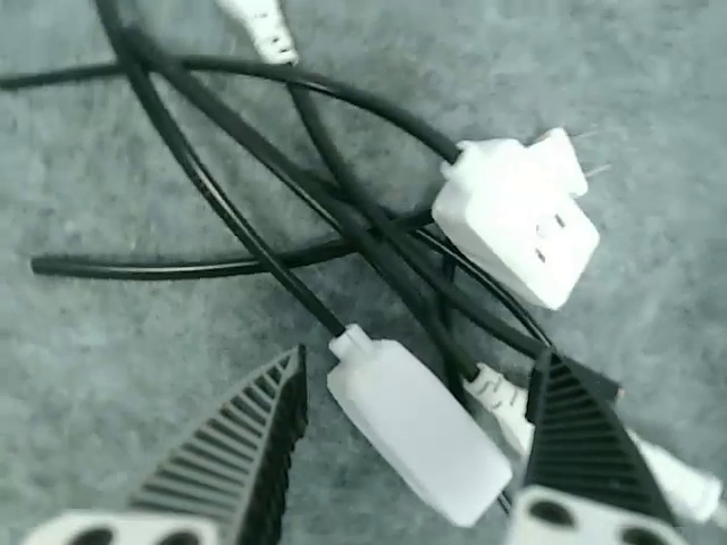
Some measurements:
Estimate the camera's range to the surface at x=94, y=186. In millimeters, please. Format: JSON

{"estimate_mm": 132}

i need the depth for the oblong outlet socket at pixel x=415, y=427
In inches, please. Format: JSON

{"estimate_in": 4.8}

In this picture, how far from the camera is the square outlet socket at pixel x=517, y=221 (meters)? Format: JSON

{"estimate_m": 0.136}

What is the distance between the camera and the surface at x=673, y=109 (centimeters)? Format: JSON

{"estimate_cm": 16.9}

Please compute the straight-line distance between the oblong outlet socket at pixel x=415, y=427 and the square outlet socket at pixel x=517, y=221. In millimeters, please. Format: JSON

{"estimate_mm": 60}

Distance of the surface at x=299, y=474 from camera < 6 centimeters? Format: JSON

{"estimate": false}

